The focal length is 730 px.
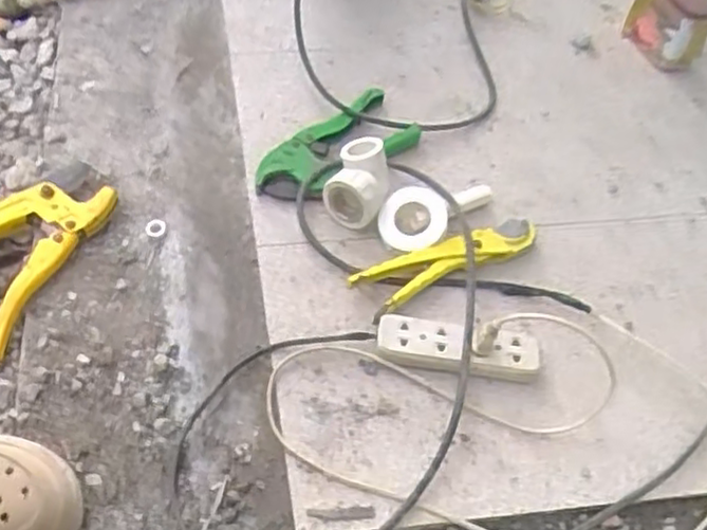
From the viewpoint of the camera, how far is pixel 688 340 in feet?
2.339

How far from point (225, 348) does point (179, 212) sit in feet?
0.588

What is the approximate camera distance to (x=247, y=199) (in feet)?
2.534

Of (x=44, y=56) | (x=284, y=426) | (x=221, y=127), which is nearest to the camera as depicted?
(x=284, y=426)

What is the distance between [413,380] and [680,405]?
23.6cm

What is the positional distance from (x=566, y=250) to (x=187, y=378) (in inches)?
15.80

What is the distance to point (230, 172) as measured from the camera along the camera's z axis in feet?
2.659

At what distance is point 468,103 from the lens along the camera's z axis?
88.7 cm

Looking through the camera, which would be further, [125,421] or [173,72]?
[173,72]

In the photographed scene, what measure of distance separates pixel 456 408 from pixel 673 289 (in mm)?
266

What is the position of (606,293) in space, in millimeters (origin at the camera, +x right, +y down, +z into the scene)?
(243, 31, 739)

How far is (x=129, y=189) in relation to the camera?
31.82 inches

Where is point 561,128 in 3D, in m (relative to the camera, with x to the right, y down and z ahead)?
(0.231, -0.149, 0.876)

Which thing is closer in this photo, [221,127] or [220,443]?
[220,443]

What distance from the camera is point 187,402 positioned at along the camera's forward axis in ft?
2.152

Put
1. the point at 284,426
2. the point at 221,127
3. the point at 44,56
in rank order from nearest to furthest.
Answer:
the point at 284,426 → the point at 221,127 → the point at 44,56

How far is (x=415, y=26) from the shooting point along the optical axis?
94.8 centimetres

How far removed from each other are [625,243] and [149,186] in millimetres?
508

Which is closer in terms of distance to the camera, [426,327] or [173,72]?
[426,327]

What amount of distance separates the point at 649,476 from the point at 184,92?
0.654m

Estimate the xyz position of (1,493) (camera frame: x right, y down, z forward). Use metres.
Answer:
(-0.276, 0.178, 0.528)

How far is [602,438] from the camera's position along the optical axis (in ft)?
2.106

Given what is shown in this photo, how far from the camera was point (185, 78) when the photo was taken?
2.978 feet
